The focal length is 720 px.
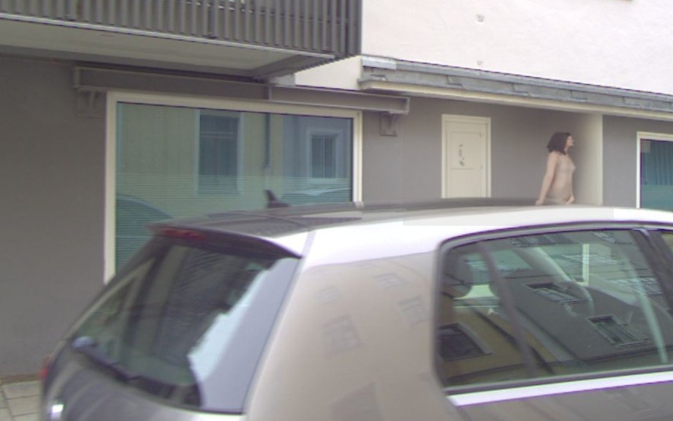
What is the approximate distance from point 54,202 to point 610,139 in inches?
251

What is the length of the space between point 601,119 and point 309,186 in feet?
12.9

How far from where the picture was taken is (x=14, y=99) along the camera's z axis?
5147mm

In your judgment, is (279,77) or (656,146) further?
(656,146)

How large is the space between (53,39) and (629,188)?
677 centimetres

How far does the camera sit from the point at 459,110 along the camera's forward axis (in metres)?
7.41

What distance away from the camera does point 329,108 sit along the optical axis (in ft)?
21.5

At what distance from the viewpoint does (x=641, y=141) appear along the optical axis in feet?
30.2

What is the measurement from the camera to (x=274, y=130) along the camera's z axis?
260 inches

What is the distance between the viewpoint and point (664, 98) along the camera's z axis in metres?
9.13

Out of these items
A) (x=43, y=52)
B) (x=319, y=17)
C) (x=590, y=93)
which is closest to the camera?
(x=319, y=17)

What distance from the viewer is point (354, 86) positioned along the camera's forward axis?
6.66 meters

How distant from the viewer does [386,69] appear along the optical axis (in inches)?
269

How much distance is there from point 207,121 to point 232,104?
12.3 inches

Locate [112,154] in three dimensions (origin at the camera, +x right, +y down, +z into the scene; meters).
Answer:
(-1.81, -0.44, 5.79)

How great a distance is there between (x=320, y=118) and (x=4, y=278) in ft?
10.2

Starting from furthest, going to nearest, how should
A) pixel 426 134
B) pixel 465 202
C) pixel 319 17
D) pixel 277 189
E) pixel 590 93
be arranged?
pixel 590 93
pixel 465 202
pixel 426 134
pixel 277 189
pixel 319 17

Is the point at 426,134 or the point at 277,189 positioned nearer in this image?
the point at 277,189

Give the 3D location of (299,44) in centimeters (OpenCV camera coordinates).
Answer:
(-24, -106, 472)

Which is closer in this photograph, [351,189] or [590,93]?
[351,189]

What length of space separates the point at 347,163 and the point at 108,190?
2183 millimetres

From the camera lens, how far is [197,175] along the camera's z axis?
20.3 feet

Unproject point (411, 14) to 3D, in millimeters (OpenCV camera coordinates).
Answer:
(737, -1853, 7021)
